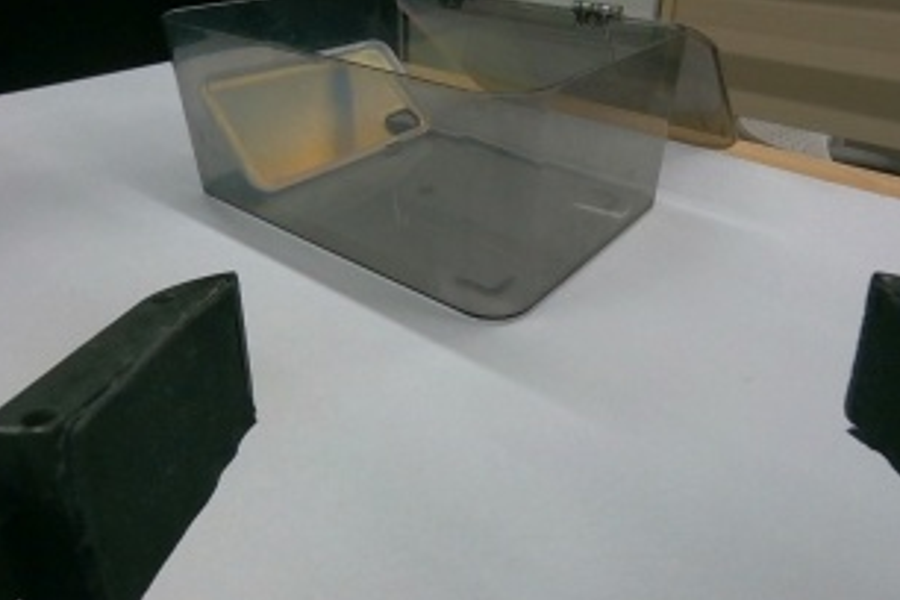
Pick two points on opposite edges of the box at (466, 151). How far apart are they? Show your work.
Physical size ≈ 25.0 cm
Opposite edges: (189, 119), (657, 173)
Apparent size = √((657 - 189)² + (173 - 119)²) = 471 px
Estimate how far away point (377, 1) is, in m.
0.437
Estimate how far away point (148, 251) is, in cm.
31.3
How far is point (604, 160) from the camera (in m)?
0.287
